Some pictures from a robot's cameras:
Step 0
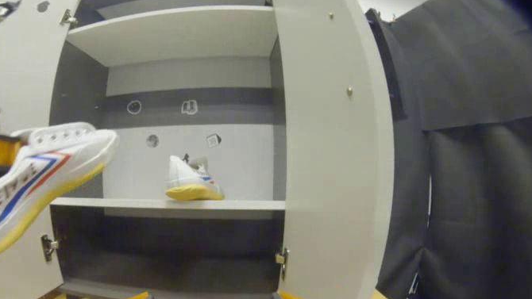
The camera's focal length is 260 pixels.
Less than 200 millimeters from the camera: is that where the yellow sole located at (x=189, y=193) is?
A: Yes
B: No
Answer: B: No
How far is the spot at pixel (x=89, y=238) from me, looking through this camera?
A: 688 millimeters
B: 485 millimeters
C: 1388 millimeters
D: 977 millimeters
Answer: B: 485 millimeters
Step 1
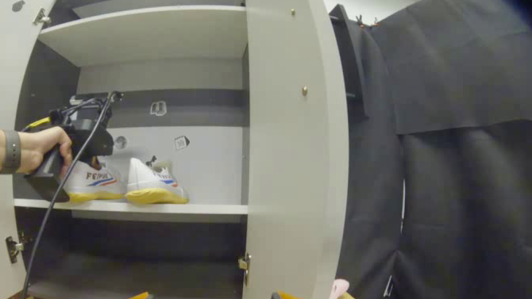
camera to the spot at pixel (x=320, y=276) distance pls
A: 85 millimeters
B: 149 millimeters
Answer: B: 149 millimeters
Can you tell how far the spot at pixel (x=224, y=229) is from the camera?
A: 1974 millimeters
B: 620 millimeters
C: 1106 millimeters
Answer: B: 620 millimeters
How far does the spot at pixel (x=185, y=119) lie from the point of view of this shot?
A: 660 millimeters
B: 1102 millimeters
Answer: A: 660 millimeters
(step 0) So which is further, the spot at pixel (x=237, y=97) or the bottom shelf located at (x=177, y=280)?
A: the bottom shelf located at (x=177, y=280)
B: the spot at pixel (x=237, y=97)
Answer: B: the spot at pixel (x=237, y=97)
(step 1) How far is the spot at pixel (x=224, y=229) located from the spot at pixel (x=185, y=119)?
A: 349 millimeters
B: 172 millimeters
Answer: A: 349 millimeters
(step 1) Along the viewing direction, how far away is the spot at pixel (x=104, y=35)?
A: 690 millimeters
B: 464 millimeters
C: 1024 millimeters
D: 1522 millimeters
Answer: B: 464 millimeters
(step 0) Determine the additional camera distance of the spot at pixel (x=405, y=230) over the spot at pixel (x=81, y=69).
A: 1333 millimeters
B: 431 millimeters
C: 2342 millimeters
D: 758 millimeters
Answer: B: 431 millimeters
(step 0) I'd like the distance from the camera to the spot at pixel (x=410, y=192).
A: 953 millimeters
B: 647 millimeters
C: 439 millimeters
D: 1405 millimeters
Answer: A: 953 millimeters
